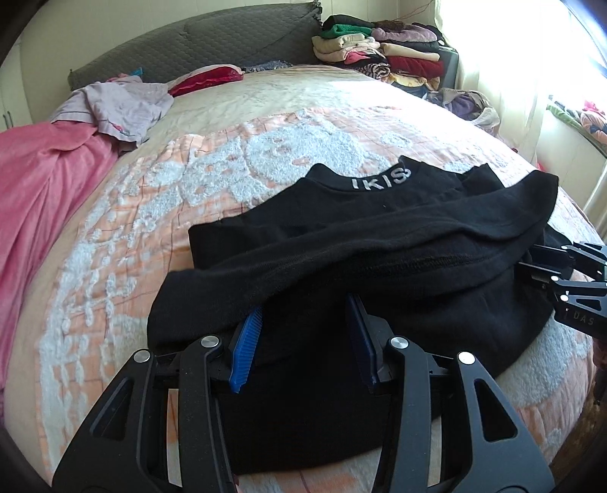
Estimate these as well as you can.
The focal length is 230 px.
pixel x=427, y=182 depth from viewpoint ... 10in.
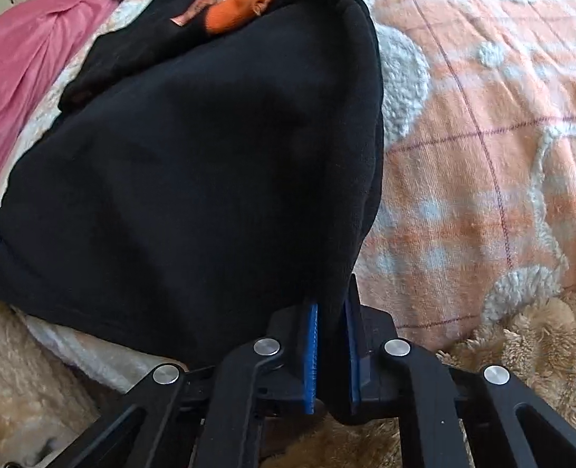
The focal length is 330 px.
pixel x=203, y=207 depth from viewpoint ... 6in.
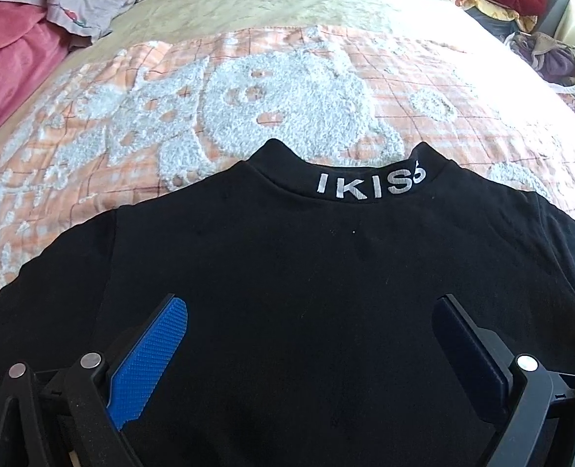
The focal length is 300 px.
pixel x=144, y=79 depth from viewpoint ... 12in.
